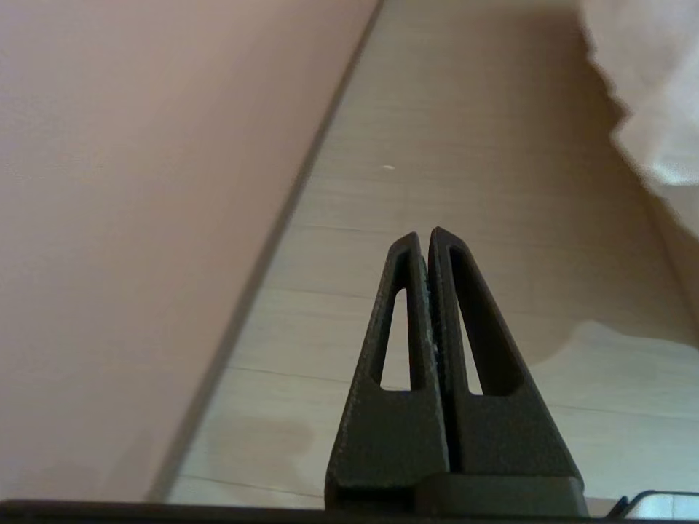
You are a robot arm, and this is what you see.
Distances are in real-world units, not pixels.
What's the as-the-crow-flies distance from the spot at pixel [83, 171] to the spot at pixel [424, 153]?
959 mm
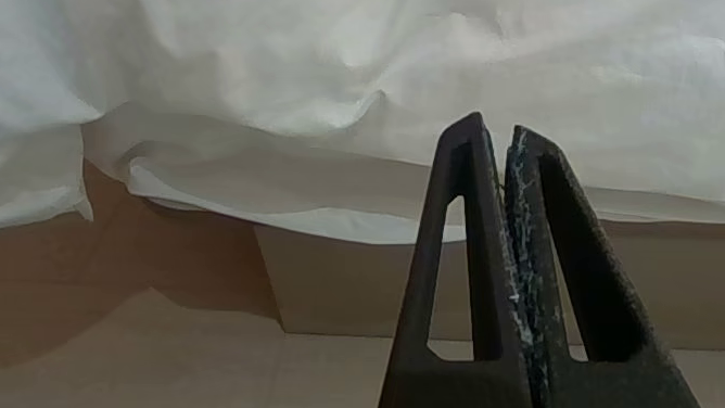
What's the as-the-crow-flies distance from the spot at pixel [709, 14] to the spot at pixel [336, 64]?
232 mm
